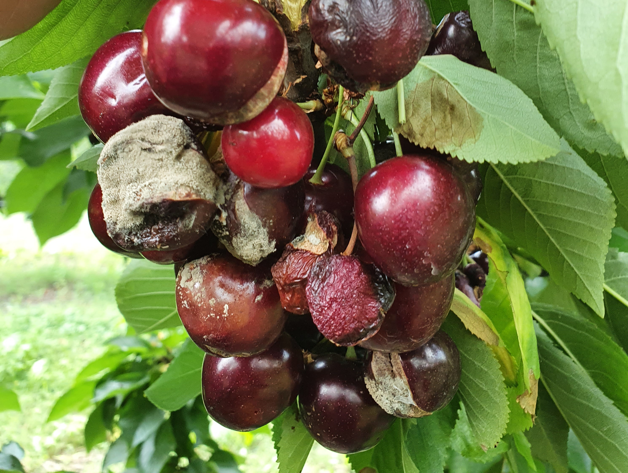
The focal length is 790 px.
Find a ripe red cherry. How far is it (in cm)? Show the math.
Location: (414, 218)
Endpoints: (396, 157), (433, 282)
Size in pixels = √((433 - 396)² + (282 - 157)²) = 130 px
Actual size ≈ 2.4 cm
Distance from the camera = focal length × actual size / size in pixels = 790 × 2.4 / 130 = 14.6 cm
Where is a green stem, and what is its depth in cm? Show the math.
Location: (331, 139)
Endpoints: (316, 183), (343, 88)
Size in pixels = √((343 - 316)² + (183 - 88)²) = 99 px
Actual size ≈ 2.0 cm
Distance from the camera = focal length × actual size / size in pixels = 790 × 2.0 / 99 = 16.0 cm
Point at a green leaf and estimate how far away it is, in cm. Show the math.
Location: (468, 113)
Endpoints: (374, 92), (559, 142)
Size in pixels = √((559 - 374)² + (142 - 92)²) = 192 px
Actual size ≈ 3.8 cm
Distance from the camera = focal length × actual size / size in pixels = 790 × 3.8 / 192 = 15.6 cm
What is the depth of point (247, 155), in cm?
13.9
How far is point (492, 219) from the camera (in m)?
0.20
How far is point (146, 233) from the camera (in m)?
0.15
